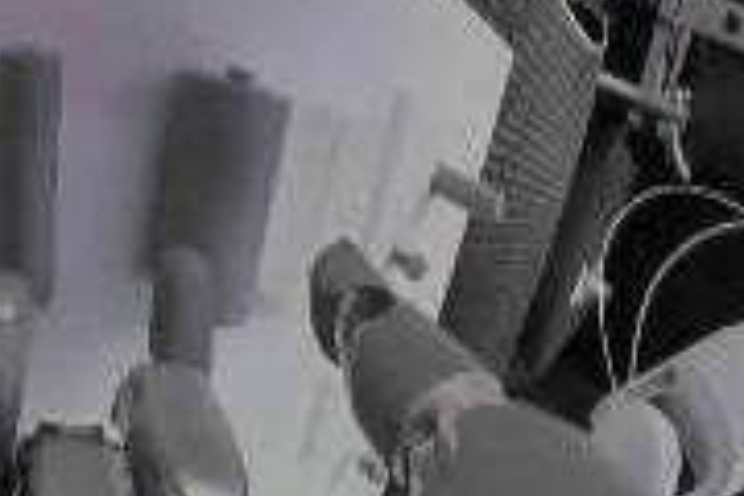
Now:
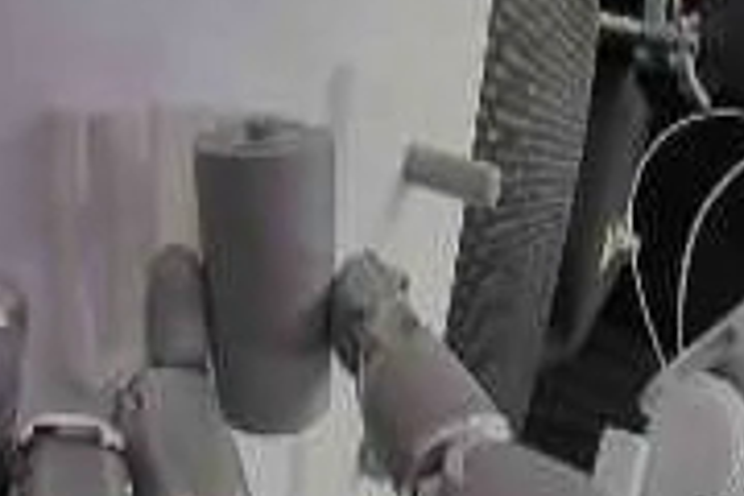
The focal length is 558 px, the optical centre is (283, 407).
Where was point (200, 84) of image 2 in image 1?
[320, 91]
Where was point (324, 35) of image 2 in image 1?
[397, 71]
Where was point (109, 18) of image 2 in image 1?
[280, 33]
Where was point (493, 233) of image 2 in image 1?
[485, 250]
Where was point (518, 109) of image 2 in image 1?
[519, 150]
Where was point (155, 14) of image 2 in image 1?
[304, 36]
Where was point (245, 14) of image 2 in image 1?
[354, 48]
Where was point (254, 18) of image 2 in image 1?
[358, 52]
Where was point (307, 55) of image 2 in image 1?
[385, 84]
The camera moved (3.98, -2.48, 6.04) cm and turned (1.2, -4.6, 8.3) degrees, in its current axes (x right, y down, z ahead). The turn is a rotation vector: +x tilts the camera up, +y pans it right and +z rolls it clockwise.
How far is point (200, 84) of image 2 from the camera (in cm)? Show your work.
In image 1: (320, 91)
Lens distortion: too large to triangulate
Depth by eye ≈ 14.5 cm
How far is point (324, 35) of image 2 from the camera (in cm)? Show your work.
In image 1: (397, 71)
Lens distortion: too large to triangulate
Depth by eye ≈ 17.8 cm
